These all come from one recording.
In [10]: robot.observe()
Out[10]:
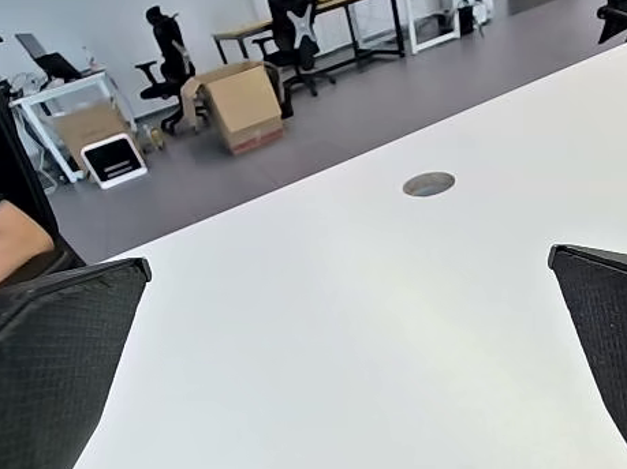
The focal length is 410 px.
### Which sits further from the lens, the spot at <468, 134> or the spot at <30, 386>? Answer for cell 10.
The spot at <468, 134>

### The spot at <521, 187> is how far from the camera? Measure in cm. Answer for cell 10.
40.3 cm

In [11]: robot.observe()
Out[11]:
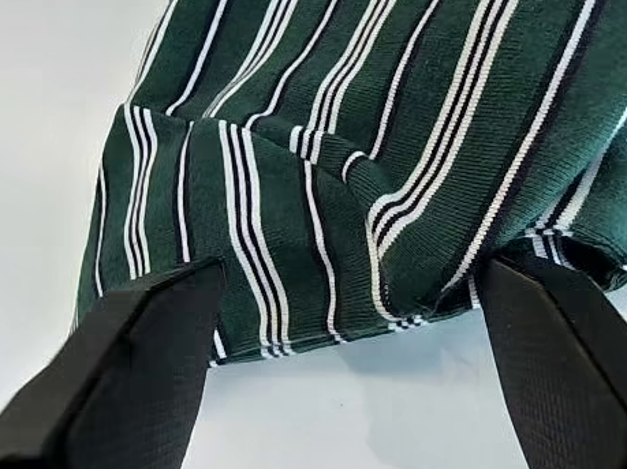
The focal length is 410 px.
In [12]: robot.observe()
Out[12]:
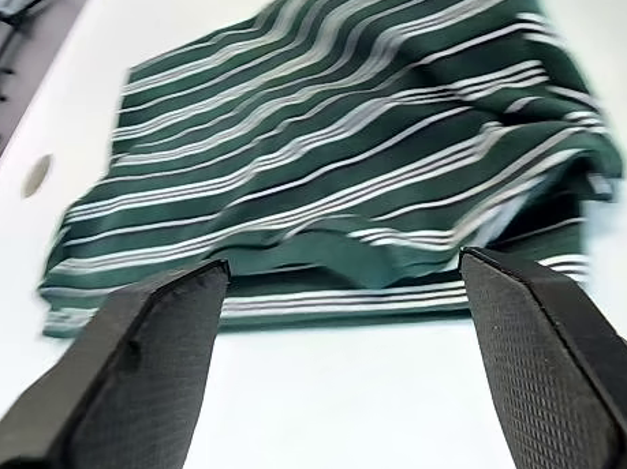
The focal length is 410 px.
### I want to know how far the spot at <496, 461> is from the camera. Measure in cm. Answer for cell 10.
19.8 cm

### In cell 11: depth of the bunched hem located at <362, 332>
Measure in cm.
11.4 cm

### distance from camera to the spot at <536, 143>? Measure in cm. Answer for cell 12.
17.4 cm

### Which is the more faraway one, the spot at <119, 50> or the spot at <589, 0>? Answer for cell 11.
The spot at <119, 50>

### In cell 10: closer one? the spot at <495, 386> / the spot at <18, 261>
The spot at <495, 386>

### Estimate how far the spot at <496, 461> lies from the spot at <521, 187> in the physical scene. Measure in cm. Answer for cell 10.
28.2 cm

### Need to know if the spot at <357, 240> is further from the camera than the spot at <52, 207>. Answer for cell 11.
No

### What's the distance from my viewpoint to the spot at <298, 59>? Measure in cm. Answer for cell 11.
15.6 cm

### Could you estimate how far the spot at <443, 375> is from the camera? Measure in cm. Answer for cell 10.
24.7 cm

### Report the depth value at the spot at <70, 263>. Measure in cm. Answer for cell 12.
34.1 cm

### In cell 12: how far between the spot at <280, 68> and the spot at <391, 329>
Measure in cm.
21.4 cm

